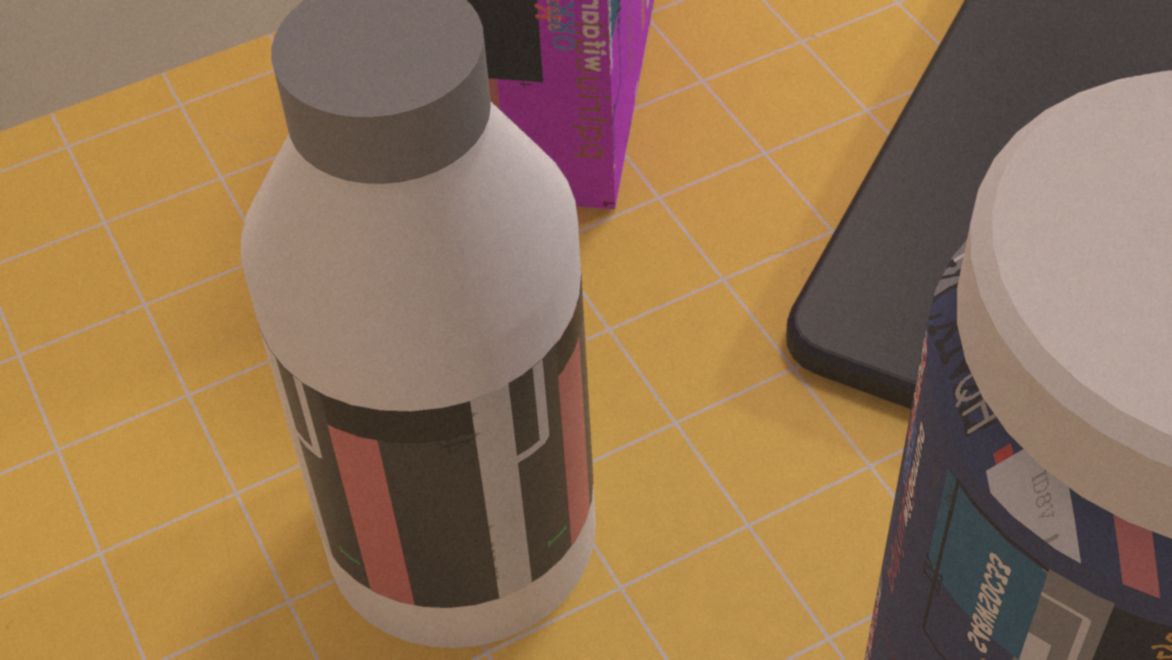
Input: Please report the distance between the lens and the spot at x=181, y=495. Report lengths in cm.
Output: 34.5 centimetres.
Input: Find the depth of the bottle located at x=424, y=324. Report lengths in cm.
Output: 25.1 centimetres.
Input: How much distance separates the camera from the spot at x=1085, y=193 in cm?
Output: 18.3 centimetres.
Input: From the camera, how far is the spot at x=799, y=385 in cm?
Output: 35.7 centimetres.
Input: Not the pixel distance, the real one: how far is the bottle located at x=424, y=324 from the spot at x=1098, y=617 in cm?
Output: 10.9 centimetres.
Input: From where the camera is, is the spot at x=1063, y=572 the more distant one compared to the spot at x=291, y=487? True or false?
Output: False.
